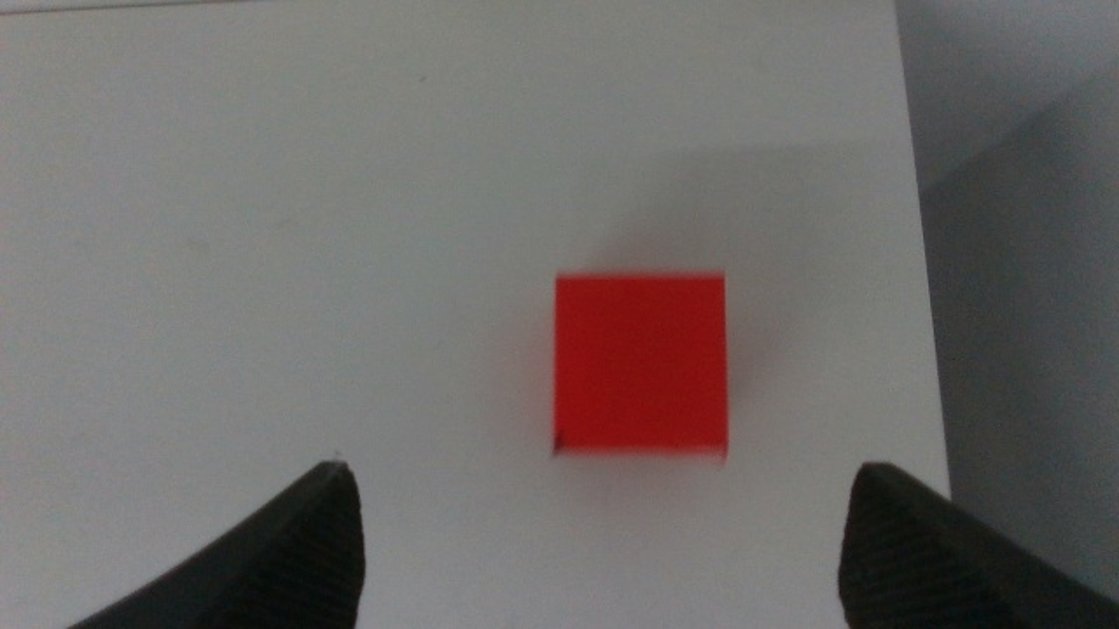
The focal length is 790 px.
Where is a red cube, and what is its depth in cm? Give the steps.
Location: (642, 366)
Endpoints: (640, 273), (640, 455)
Size in pixels = 455 - 273 = 182 px
Real size ~ 5.2 cm
Depth = focal length * real size / size in pixels = 790 * 5.2 / 182 = 22.6 cm
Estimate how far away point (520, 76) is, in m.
0.290
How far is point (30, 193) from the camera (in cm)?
27.9
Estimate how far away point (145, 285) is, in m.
0.277
